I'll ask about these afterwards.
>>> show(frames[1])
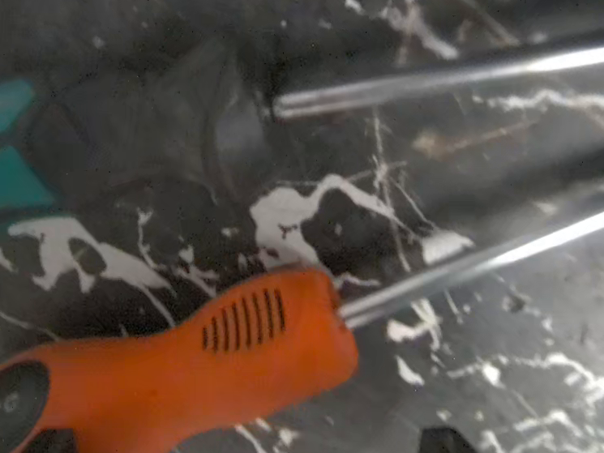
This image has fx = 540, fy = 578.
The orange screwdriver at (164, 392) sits 0.10m from the camera.
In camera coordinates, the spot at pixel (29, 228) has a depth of 0.12m.
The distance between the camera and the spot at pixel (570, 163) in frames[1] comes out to 0.10m.
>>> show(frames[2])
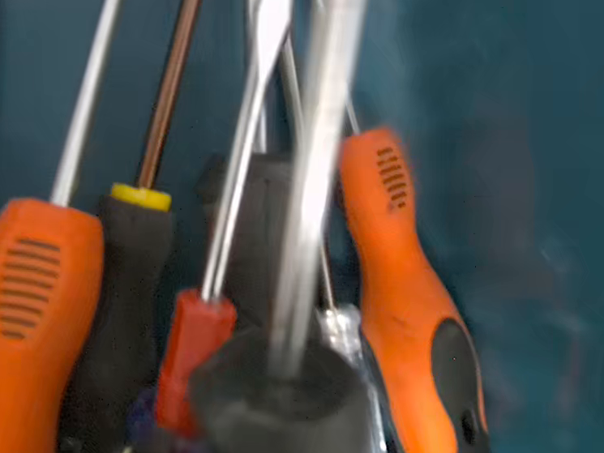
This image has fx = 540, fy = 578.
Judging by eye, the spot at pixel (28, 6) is 0.12m from the camera.
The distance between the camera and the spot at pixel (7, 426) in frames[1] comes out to 0.10m.
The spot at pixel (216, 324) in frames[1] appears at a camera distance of 0.10m.
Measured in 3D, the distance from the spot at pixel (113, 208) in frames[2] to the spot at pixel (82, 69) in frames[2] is 0.03m.
